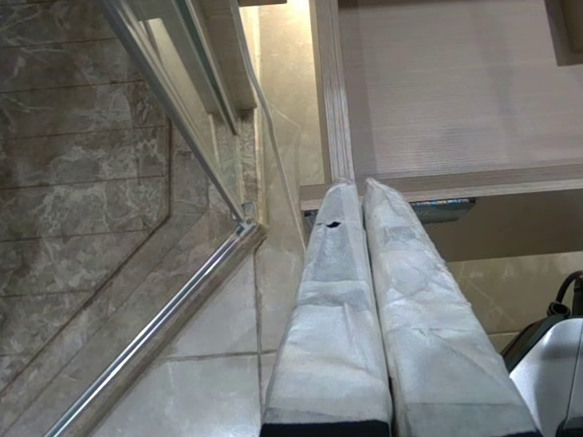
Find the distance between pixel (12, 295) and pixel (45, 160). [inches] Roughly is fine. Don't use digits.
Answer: seven inches
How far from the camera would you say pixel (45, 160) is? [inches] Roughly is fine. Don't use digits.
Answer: twenty-eight inches
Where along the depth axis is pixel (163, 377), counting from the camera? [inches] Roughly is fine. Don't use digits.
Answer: twenty-five inches
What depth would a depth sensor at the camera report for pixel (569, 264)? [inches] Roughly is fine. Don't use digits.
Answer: twenty-eight inches
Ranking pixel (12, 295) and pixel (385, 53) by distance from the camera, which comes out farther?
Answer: pixel (12, 295)
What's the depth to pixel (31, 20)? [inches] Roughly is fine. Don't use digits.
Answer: thirty inches
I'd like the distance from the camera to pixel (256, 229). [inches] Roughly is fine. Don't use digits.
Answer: twenty-seven inches
